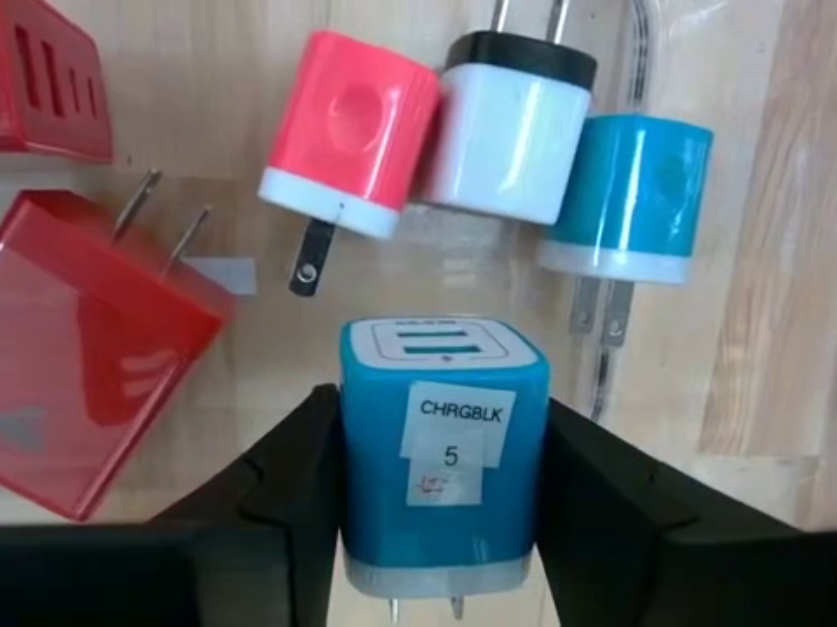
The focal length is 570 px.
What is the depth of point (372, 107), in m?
0.108
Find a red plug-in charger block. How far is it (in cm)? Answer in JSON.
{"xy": [79, 328], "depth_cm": 11.2}
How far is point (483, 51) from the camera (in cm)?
11.0
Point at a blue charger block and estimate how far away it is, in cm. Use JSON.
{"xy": [443, 375], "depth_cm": 8.0}
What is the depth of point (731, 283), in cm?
16.3
